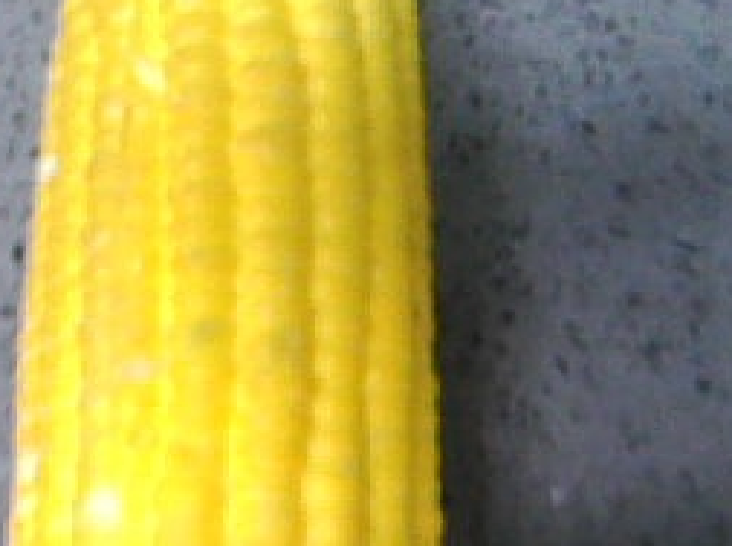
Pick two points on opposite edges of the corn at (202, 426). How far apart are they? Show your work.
True size ≈ 4.8 cm
Endpoints: (18, 426), (435, 426)
Size in the image = 435 - 18 = 417 px
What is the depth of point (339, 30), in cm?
16.2
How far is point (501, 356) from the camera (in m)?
0.20
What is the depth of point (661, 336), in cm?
19.8
